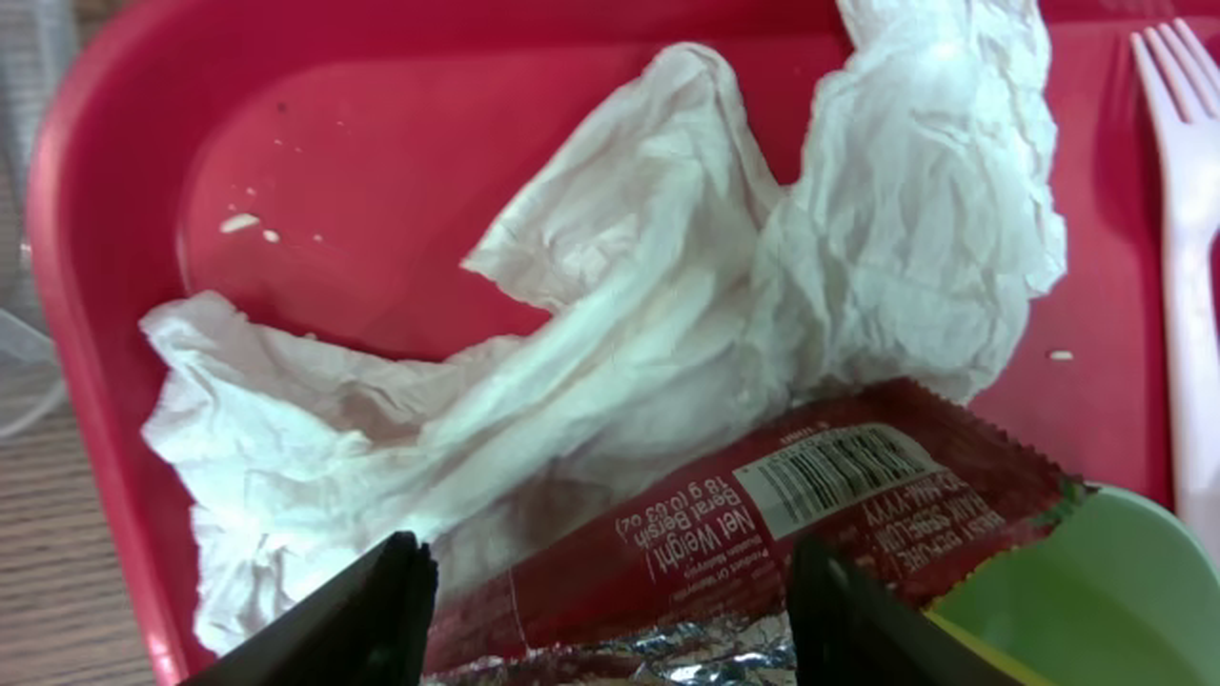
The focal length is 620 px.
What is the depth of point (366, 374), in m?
0.117
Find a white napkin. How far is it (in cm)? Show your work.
Location: (744, 294)
Endpoints: (176, 467), (1053, 133)
Size in pixels = sqrt((1053 - 176)^2 + (467 - 133)^2) = 938 px
Actual size: about 18.0 cm
Distance from the camera = focal length * actual size / size in pixels = 620 * 18.0 / 938 = 11.9 cm
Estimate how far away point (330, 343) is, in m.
0.120
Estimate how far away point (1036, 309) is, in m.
0.158
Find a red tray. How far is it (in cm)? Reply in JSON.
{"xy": [416, 96], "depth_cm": 11.5}
